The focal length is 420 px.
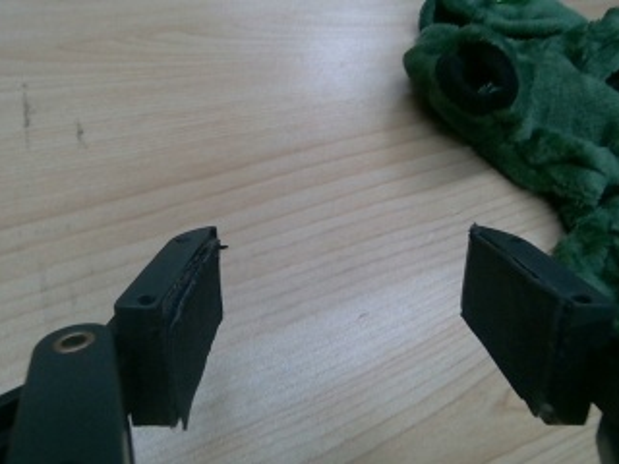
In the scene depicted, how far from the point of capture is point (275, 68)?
228 millimetres

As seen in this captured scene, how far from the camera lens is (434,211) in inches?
7.58

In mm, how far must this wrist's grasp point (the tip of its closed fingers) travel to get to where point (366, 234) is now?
69

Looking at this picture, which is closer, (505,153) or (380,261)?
(380,261)

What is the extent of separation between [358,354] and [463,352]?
0.040 meters

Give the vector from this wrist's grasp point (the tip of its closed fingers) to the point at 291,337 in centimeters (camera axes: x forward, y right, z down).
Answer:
(3.8, -1.4, 3.1)

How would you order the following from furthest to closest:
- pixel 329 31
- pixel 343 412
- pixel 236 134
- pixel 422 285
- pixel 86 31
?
pixel 329 31 > pixel 86 31 > pixel 236 134 > pixel 422 285 > pixel 343 412

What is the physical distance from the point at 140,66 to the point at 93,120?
4.3 cm

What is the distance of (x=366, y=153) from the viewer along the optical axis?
205mm

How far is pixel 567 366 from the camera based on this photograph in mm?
72

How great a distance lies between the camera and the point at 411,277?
0.172 meters

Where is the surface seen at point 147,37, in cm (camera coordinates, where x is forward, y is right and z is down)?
(22.6, -8.8, -10.6)

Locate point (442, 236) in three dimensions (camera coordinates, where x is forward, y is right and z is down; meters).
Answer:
(0.185, 0.058, 0.002)

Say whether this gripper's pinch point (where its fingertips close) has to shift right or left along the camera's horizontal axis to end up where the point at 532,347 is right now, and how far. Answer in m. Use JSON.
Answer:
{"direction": "right", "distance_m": 0.034}

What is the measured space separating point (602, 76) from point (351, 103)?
0.424 feet

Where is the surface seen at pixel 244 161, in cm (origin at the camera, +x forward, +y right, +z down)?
(19.1, -3.0, -3.2)

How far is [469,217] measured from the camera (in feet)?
0.636

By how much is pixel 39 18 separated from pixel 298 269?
0.656 ft

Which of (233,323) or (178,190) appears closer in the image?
(233,323)

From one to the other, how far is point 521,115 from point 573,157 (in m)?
0.031

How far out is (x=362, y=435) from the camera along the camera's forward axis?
0.452 ft

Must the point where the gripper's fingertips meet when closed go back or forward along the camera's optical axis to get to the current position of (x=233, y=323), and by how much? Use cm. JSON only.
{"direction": "forward", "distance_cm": 3.7}

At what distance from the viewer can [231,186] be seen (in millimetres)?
183

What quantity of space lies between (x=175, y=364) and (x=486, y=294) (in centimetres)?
6.7

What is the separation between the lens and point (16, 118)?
0.184 m

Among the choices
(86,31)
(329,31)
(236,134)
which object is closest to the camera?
(236,134)

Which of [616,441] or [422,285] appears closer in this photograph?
[616,441]
